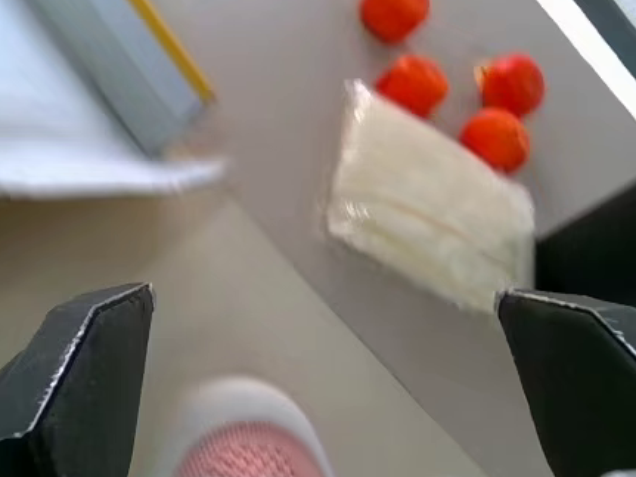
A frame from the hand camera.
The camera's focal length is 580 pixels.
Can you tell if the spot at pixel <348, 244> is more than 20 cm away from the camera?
yes
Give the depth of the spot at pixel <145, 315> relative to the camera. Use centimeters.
approximately 9.2 cm
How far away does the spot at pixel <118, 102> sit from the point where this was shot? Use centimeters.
approximately 24.0 cm
